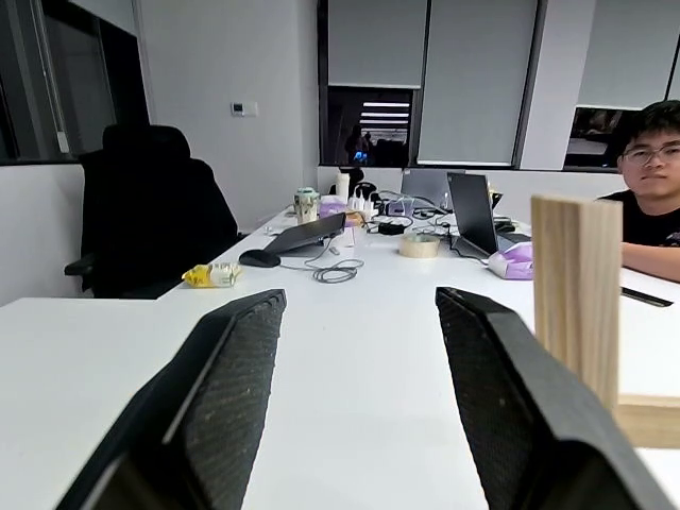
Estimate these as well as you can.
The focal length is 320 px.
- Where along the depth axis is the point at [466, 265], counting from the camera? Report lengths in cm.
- 84.6 cm
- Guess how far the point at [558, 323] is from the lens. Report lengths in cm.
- 14.8 cm
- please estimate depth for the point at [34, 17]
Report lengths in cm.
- 128.7 cm
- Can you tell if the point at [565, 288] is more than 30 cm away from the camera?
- no
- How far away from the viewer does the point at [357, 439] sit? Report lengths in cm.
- 30.3 cm
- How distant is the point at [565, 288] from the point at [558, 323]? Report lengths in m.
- 0.018 m
